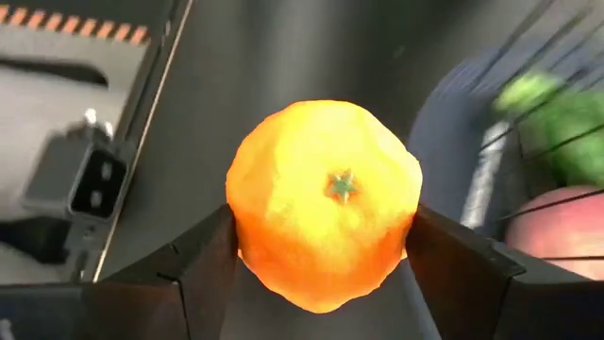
Estimate depth: the spot at pixel column 191, row 315. Approximately 66mm.
I need to know if the spot at pixel column 263, row 189 is closer than 58mm to the camera. No.
Which one is closer to the lens, the spot at pixel column 439, row 281 or the spot at pixel column 595, row 198, in this image? The spot at pixel column 439, row 281.
I'd like the distance from the camera to the spot at pixel column 550, row 144. Approximately 224mm.
Give me the depth of the spot at pixel column 37, row 109. Approximately 215mm.
